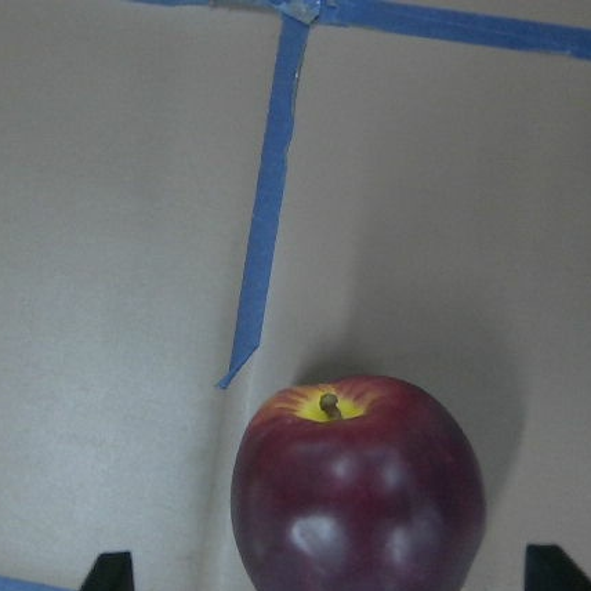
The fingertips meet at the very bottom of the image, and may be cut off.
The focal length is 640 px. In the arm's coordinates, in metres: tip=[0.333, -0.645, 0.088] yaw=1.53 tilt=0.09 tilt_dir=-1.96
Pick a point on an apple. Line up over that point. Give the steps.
Apple: pixel (356, 511)
Going straight down, the gripper lands at: (326, 522)
Gap right in the image: about 0.009 m
Gap up in the image: about 0.003 m
Image right, in the arm's axes = (cos(yaw), sin(yaw)) = (cos(1.53), sin(1.53)) = (0.041, 0.999)
Image up, in the arm's axes = (-sin(yaw), cos(yaw)) = (-0.999, 0.041)
Move = gap right * image right + gap up * image up = 0.009 * (0.041, 0.999) + 0.003 * (-0.999, 0.041) = (-0.003, 0.009) m
New position = tip + move = (0.333, -0.645) + (-0.003, 0.009) = (0.330, -0.636) m
Length of the move = sqrt((-0.003)^2 + 0.009^2) = 0.009 m
Already lined up (within 0.02 m)? 0.009 < 0.02, so yes
